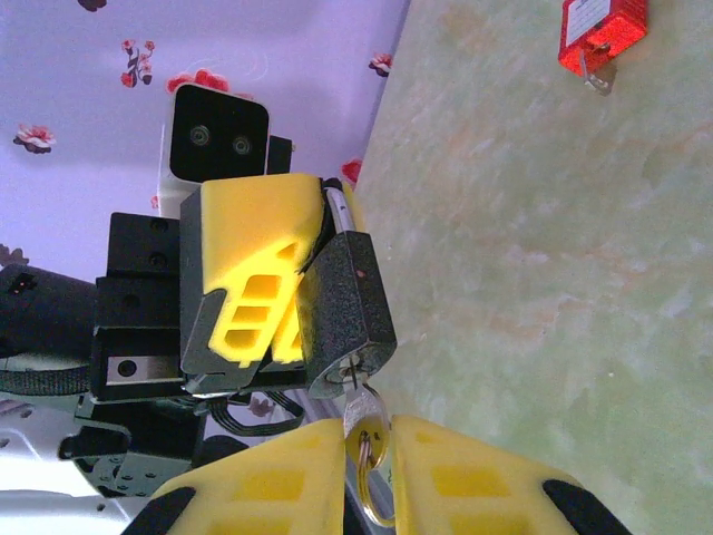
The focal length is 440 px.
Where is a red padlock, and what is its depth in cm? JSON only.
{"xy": [599, 28], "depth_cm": 21.8}
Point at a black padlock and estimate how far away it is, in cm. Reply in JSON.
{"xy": [342, 305], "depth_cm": 9.3}
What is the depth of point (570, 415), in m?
0.200
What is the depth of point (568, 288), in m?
0.222
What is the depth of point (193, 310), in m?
0.123
